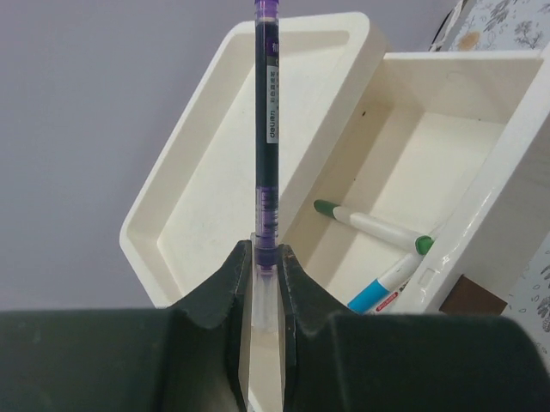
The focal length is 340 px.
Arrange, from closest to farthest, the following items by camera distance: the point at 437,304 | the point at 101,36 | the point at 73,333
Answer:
the point at 73,333 → the point at 437,304 → the point at 101,36

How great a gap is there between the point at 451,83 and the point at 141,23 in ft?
0.980

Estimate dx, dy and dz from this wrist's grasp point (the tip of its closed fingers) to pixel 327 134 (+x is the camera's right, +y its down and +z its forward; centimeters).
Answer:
(4.2, -6.8, 7.8)

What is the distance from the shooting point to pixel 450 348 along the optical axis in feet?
0.102

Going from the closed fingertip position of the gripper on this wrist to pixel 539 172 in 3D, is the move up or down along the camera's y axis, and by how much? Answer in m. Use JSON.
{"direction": "up", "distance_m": 0.035}

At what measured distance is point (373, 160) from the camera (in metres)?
0.292

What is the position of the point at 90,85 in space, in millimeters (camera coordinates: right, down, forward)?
(-179, -125, 336)

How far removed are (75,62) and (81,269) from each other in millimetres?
222

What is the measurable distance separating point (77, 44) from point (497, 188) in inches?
14.38

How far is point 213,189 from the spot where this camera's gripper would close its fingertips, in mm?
186

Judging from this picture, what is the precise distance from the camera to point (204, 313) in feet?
0.238

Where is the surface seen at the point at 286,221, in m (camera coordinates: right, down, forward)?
(0.013, 0.009, 0.232)

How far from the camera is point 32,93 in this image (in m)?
0.316

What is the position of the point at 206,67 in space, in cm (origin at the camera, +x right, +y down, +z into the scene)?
(-7.1, -16.4, 38.8)

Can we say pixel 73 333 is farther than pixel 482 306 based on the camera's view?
No

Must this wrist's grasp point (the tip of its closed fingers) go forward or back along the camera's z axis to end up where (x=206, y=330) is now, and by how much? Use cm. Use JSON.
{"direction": "back", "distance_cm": 10.7}

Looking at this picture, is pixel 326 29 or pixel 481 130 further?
pixel 326 29

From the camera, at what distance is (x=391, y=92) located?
0.901 feet

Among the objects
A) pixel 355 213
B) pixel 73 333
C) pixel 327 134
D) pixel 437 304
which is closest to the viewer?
pixel 73 333

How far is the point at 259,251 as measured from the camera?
13.2 cm

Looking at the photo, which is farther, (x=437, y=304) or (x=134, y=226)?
(x=134, y=226)

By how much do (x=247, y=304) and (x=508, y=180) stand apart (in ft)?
0.416

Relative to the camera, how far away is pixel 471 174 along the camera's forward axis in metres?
0.224

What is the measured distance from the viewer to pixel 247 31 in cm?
33.6

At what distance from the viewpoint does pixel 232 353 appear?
0.223 ft

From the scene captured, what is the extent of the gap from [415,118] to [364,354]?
284 mm

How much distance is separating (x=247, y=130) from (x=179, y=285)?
0.156 metres
